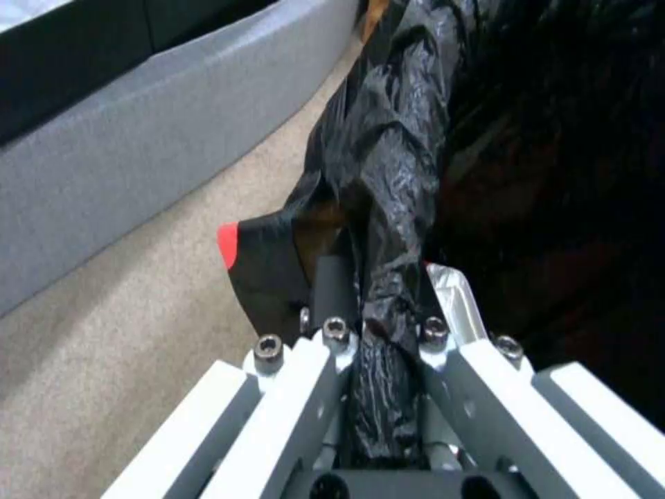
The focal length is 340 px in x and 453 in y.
- How far does the camera sit from the spot at pixel [154, 283]? A rough figure will do.
- 50 centimetres from the camera.
- which is nearer, the spot at pixel [282, 138] or the spot at pixel [173, 225]
- the spot at pixel [173, 225]
- Between the spot at pixel [59, 466] and the spot at pixel [114, 141], what's closest to the camera?
- Going with the spot at pixel [59, 466].
- Can you tell me whether the spot at pixel [74, 89] or the spot at pixel [140, 305] is closer to the camera?
- That would be the spot at pixel [74, 89].
- In three-dimensional space, how far apart are the spot at pixel [154, 283] and the spot at pixel [59, 466]? A rough figure will do.
- It's about 20 centimetres.
- Kindly provide the distance between the spot at pixel [173, 225] and the spot at pixel [140, 305]. A rough figure will do.
- Approximately 12 centimetres.
